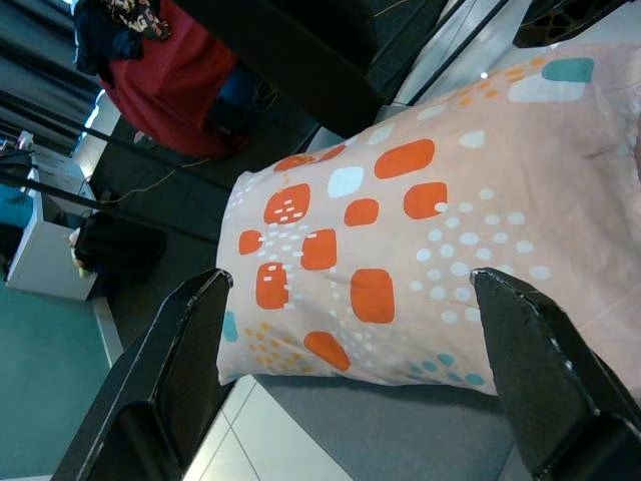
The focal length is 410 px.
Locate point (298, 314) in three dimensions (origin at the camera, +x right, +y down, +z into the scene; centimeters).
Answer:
(-3.5, 10.3, 56.0)

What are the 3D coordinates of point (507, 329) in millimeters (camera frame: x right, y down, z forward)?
(41, 21, 94)

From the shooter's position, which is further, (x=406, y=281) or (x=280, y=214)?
(x=280, y=214)

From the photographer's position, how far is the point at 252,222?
0.68 meters

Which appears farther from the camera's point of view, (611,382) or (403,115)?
(403,115)

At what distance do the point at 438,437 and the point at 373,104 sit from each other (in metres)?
0.57

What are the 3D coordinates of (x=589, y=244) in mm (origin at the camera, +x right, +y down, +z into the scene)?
(238, 6, 371)

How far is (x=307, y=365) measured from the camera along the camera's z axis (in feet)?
1.94

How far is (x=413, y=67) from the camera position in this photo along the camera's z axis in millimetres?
1325

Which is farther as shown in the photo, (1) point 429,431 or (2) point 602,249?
(1) point 429,431

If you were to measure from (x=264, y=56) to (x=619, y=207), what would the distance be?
1.695ft

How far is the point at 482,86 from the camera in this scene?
51.4 cm

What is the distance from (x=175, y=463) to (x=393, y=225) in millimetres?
425

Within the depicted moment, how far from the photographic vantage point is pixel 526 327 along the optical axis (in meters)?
0.09

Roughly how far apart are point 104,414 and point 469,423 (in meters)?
0.54

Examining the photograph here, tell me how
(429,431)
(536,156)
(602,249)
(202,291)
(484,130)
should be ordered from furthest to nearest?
(429,431)
(484,130)
(536,156)
(602,249)
(202,291)

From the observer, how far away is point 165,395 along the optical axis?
7.1cm

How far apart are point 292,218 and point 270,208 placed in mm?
66

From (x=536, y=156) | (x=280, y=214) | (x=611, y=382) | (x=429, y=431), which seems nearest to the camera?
(x=611, y=382)

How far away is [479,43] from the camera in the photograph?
1176 millimetres

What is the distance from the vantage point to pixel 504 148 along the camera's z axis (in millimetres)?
440

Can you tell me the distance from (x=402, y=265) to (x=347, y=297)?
8.6 cm

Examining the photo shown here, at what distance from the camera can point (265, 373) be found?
2.216 ft
